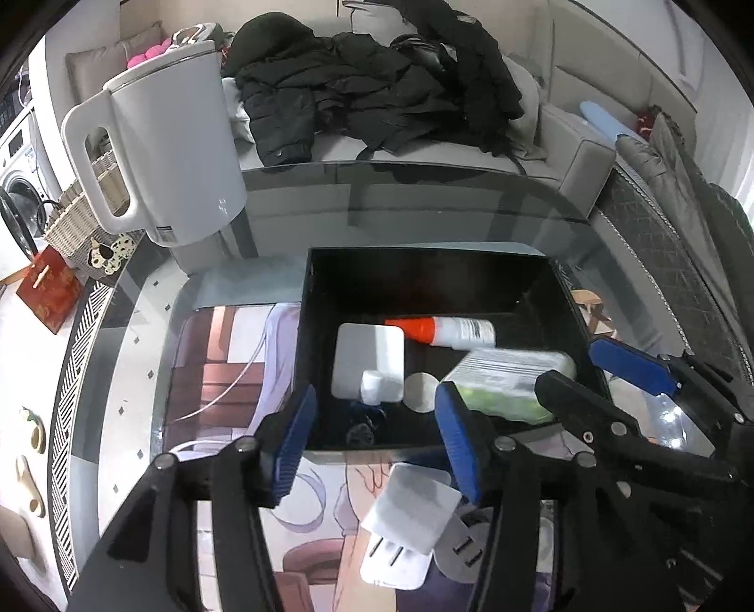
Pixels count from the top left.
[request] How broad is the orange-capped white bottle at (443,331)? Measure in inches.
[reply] Looks like 0.8 inches.
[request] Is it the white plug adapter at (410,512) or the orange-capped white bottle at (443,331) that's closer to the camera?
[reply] That's the white plug adapter.
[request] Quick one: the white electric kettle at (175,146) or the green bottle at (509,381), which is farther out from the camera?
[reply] The white electric kettle, it's more distant.
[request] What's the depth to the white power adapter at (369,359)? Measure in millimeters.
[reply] Estimated at 179 millimeters.
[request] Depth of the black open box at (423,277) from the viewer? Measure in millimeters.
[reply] That's 191 millimeters.
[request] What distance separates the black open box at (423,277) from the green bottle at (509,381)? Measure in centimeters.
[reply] 8.7 centimeters
